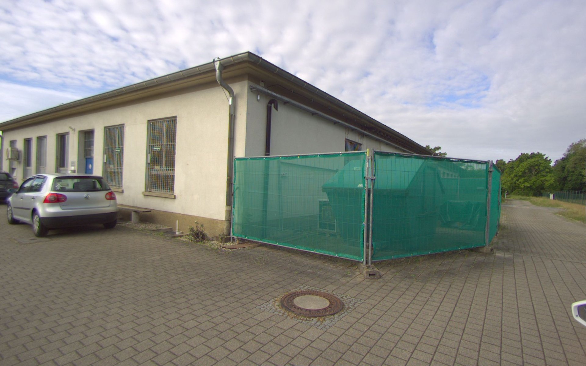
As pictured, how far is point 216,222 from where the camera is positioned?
7679 millimetres

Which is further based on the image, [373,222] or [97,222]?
[97,222]

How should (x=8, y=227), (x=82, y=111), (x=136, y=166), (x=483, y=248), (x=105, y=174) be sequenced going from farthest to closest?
(x=82, y=111), (x=105, y=174), (x=136, y=166), (x=8, y=227), (x=483, y=248)

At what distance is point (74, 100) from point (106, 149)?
2315mm

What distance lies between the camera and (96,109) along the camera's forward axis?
1178 cm

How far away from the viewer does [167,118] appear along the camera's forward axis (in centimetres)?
904

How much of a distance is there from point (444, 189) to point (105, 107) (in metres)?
11.9

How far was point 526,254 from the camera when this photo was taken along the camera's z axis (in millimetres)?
6472

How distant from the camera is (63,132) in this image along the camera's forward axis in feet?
48.4

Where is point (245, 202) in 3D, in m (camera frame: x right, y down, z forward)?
(-1.19, 0.41, 7.16)

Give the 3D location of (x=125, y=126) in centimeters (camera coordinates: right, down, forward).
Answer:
(-589, -196, 1042)

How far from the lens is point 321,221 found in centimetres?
557

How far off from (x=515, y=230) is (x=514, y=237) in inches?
89.5

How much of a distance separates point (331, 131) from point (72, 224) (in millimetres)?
8398

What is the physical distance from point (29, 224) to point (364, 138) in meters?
11.7

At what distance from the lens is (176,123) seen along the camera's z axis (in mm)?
8665

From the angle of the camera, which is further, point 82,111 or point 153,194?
point 82,111

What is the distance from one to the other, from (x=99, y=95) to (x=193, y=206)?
19.3 ft

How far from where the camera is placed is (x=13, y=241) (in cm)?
625

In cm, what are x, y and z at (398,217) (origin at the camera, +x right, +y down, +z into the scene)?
(191, 58, 556)

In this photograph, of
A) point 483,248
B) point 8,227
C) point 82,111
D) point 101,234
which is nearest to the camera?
point 483,248

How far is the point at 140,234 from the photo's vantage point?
7.31 meters

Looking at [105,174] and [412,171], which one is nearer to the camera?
[412,171]
